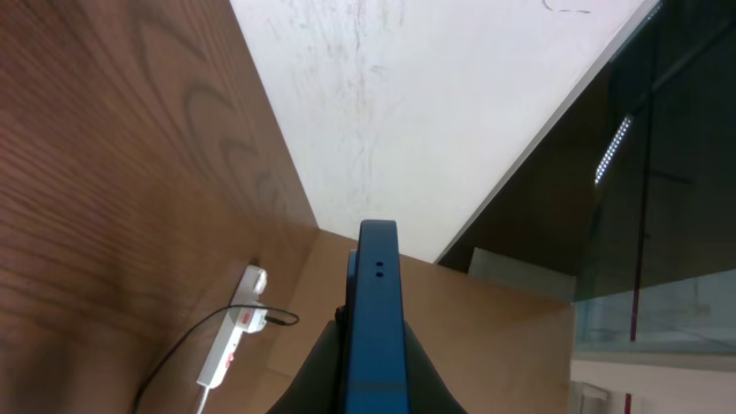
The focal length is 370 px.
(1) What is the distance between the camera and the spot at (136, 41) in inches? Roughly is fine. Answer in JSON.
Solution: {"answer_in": 12}
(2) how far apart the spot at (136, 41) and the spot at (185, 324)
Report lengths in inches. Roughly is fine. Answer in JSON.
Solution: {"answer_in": 15}
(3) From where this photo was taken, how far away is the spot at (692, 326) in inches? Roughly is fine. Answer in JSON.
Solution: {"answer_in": 98}
